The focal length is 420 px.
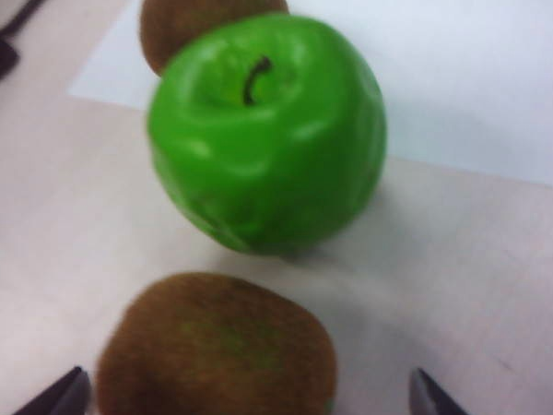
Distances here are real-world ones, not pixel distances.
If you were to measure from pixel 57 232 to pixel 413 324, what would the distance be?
16.6 centimetres

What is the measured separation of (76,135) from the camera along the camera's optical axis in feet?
0.755

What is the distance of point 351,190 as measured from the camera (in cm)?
12.5

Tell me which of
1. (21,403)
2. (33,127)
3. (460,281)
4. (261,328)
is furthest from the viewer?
(33,127)

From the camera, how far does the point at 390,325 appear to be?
148 mm

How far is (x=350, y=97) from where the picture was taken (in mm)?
116

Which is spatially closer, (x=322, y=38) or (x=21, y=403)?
(x=322, y=38)

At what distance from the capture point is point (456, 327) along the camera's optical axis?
0.465 ft

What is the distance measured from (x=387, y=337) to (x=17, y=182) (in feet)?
0.661

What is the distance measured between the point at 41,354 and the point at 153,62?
13.6 cm

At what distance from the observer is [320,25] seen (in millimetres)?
125

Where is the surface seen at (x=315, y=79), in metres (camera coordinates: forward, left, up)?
(0.114, -0.011, 0.035)

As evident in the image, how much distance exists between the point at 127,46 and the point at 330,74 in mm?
181

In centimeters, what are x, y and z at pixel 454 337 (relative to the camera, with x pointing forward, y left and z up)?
(14.1, -6.0, -4.4)

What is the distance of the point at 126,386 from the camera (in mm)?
111

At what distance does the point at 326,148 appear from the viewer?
113mm

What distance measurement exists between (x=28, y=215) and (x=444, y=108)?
0.205 m

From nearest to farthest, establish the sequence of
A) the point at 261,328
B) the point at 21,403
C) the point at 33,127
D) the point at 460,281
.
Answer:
the point at 261,328
the point at 460,281
the point at 21,403
the point at 33,127

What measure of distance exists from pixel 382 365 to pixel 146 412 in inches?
3.07

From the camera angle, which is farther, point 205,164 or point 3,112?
point 3,112

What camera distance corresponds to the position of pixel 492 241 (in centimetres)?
15.1

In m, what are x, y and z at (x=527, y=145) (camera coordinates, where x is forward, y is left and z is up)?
(0.163, -0.099, 0.024)

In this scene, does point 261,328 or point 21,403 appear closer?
point 261,328
